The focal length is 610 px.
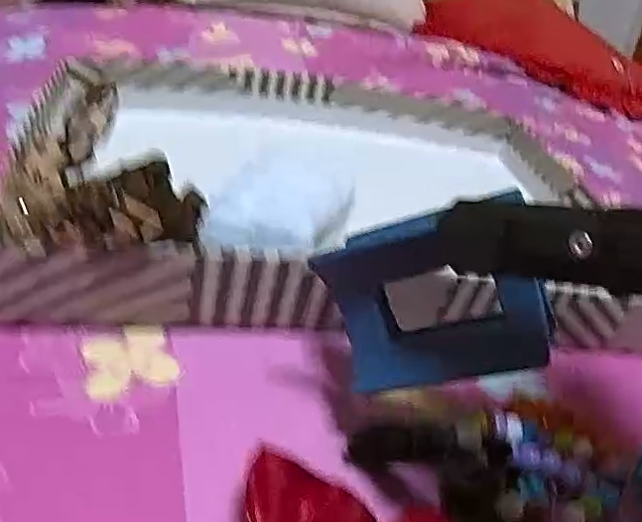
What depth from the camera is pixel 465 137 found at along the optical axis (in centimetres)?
46.2

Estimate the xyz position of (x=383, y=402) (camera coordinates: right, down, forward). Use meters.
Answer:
(0.024, 0.053, 0.228)

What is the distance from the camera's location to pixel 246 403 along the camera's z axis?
0.694 feet

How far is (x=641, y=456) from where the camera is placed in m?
0.23

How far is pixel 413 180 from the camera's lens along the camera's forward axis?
398mm

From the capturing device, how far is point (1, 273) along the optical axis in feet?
0.65

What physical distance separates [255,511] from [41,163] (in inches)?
7.58

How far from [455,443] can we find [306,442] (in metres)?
0.05

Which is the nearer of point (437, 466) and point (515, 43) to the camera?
point (437, 466)

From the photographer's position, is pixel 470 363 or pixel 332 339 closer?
pixel 470 363

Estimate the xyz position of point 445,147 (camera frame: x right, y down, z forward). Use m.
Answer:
(0.095, -0.090, 0.459)

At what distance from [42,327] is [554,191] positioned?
33.8cm

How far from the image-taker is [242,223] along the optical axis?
0.25m

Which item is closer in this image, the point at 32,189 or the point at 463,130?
the point at 32,189

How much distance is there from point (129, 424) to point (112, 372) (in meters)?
0.03

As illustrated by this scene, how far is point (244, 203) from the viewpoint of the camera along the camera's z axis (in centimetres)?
25.5

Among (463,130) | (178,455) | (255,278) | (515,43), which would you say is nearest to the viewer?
(178,455)

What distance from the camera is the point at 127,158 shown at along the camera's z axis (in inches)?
13.49

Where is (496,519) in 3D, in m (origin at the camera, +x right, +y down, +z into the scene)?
(0.056, 0.076, 0.170)

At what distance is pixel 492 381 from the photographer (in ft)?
0.83

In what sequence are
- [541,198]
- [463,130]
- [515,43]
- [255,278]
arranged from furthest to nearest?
[515,43] → [463,130] → [541,198] → [255,278]

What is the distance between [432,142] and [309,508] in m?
0.35

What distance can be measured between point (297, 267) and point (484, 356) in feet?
0.26
